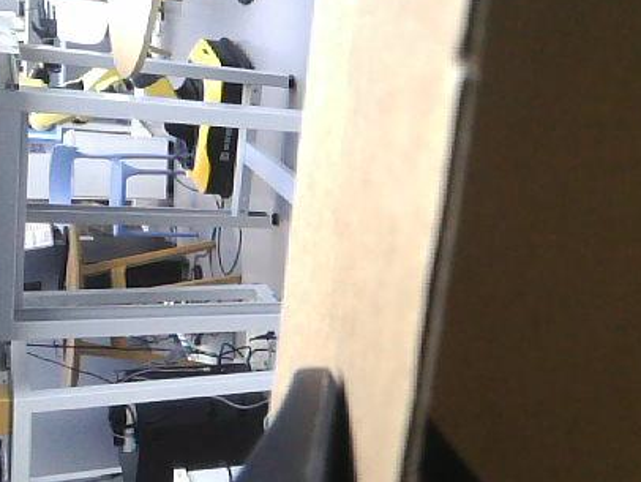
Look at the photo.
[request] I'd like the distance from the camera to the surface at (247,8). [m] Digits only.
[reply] 3.49
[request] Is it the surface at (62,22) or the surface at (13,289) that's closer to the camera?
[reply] surface at (13,289)
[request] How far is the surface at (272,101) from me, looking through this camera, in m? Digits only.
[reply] 3.16
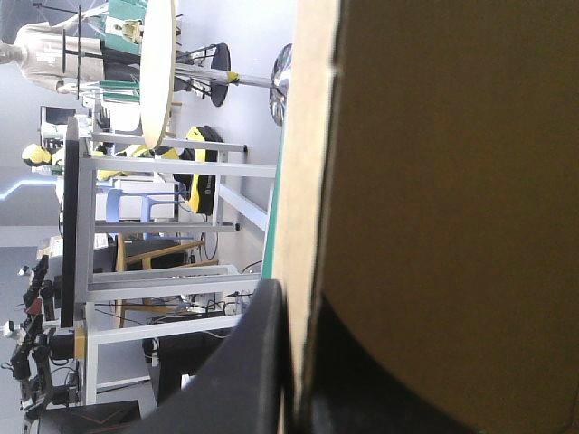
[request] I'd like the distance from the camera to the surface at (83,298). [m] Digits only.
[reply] 1.92
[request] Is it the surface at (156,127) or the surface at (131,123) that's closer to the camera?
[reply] surface at (156,127)
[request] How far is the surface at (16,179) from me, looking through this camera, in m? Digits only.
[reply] 4.78
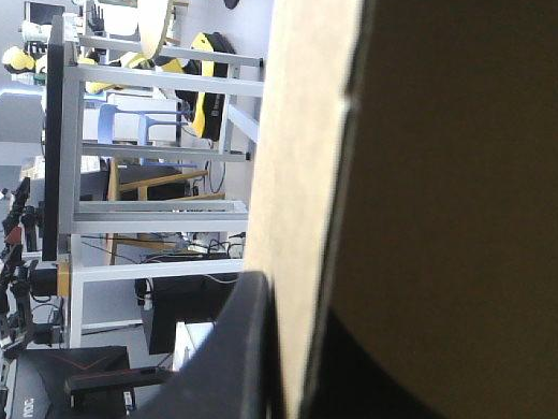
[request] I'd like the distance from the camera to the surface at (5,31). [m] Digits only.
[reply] 4.67
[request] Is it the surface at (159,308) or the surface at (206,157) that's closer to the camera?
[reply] surface at (159,308)
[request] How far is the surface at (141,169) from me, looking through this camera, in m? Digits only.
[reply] 3.65
